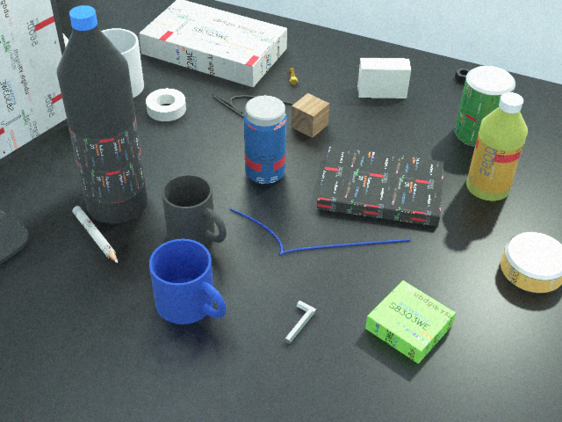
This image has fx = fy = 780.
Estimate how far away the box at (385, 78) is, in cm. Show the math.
True span ≈ 8.5 cm
Opposite edges: (358, 78), (409, 78)
Span in the image = 409 − 358 = 51 px
Distance from the camera = focal length × true span / span in the image = 780 × 8.5 / 51 = 130.0 cm
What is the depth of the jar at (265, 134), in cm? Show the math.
True span ≈ 13.0 cm
Opposite edges: (265, 96), (265, 183)
Span in the image = 183 − 96 = 87 px
Distance from the camera = focal length × true span / span in the image = 780 × 13.0 / 87 = 116.6 cm
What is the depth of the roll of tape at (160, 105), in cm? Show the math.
True span ≈ 6.1 cm
Opposite edges: (147, 105), (184, 105)
Span in the image = 184 − 147 = 37 px
Distance from the camera = focal length × true span / span in the image = 780 × 6.1 / 37 = 128.6 cm
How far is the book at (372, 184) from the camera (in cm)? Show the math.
True span ≈ 17.5 cm
Opposite edges: (322, 177), (441, 194)
Span in the image = √((441 − 322)² + (194 − 177)²) = 120 px
Distance from the camera = focal length × true span / span in the image = 780 × 17.5 / 120 = 113.8 cm
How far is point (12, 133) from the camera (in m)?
1.066
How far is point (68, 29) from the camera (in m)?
1.465
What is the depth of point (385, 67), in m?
1.290
